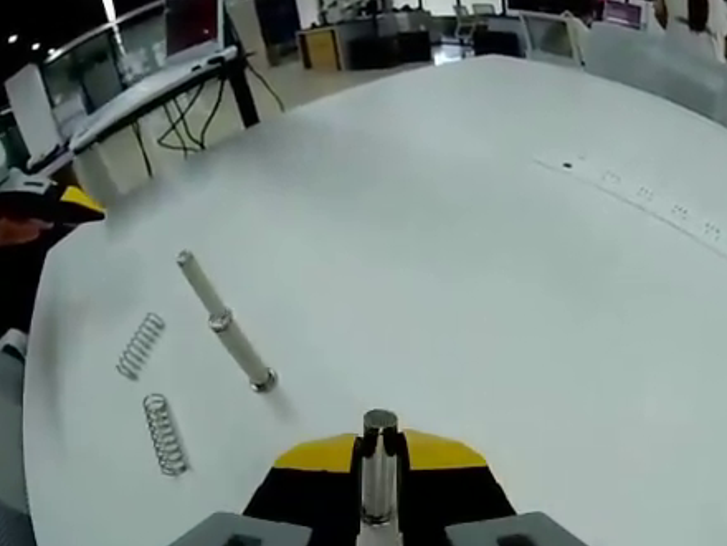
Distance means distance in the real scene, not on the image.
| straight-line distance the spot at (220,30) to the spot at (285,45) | 5.625 meters |
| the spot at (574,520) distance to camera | 0.105 meters |
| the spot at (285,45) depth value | 4.732 meters |
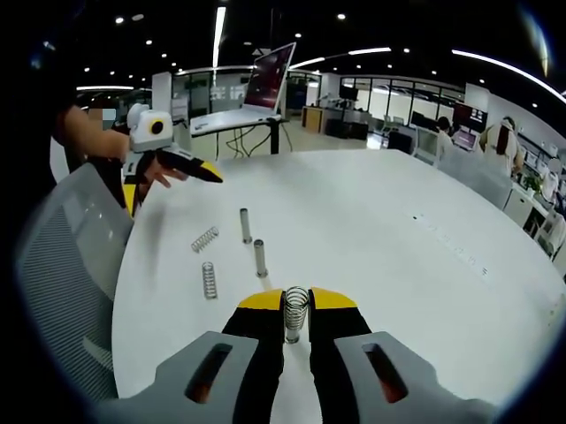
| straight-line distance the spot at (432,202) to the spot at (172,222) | 0.652 meters |
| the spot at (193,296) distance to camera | 0.194 meters |
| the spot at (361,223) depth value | 0.338 meters |
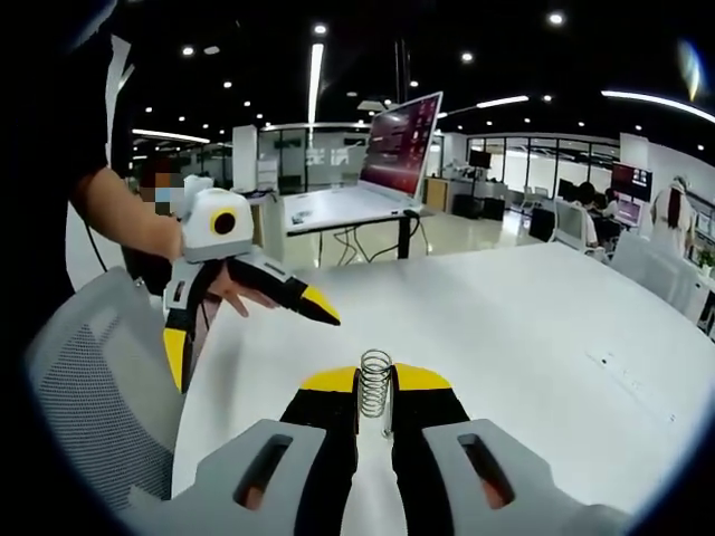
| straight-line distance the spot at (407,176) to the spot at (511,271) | 0.359 meters |
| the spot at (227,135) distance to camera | 4.298 meters |
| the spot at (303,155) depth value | 5.092 meters |
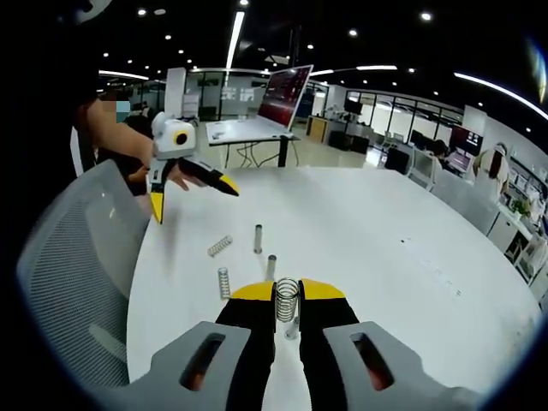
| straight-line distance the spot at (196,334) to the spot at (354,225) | 0.434 meters |
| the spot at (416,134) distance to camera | 3.878 meters |
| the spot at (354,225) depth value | 0.427 meters |
